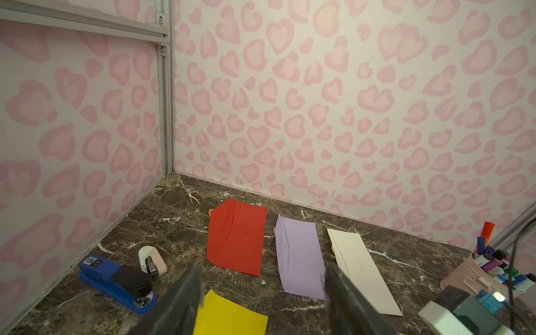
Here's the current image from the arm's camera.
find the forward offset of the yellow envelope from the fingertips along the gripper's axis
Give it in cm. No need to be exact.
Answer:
Approx. 13 centimetres.
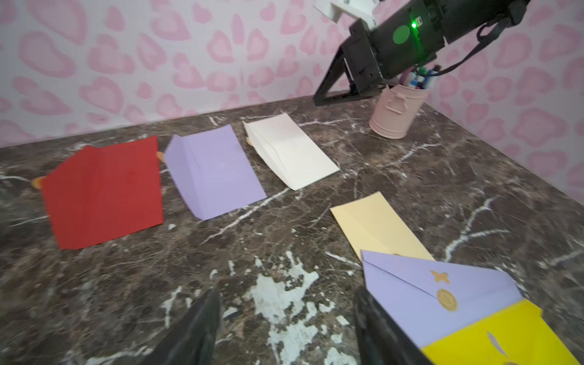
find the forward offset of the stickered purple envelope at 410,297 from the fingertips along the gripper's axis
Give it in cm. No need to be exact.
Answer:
Approx. 12 centimetres.
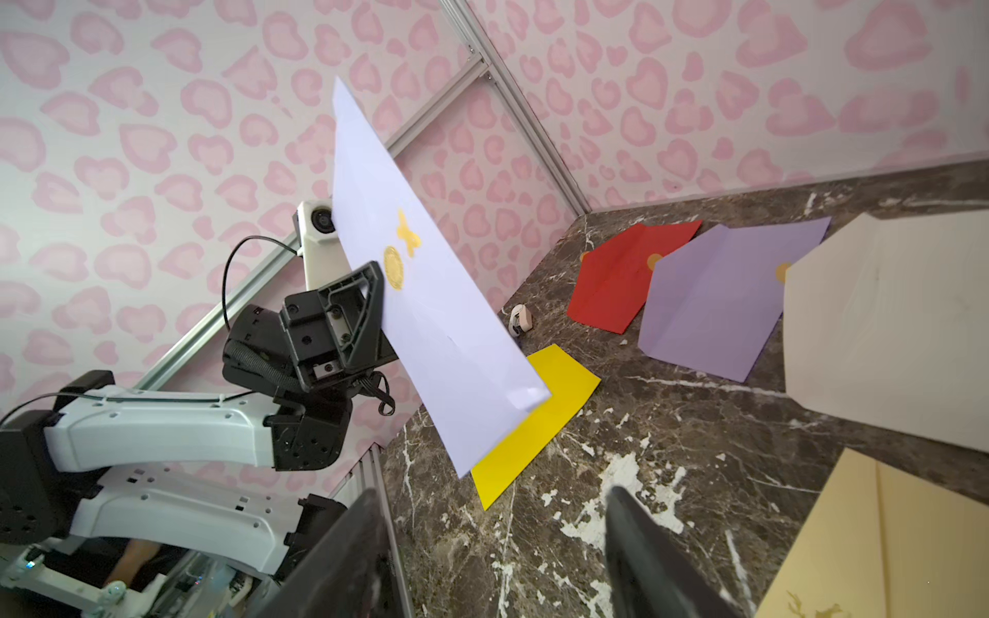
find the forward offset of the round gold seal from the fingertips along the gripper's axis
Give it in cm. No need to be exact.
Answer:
Approx. 13 centimetres.
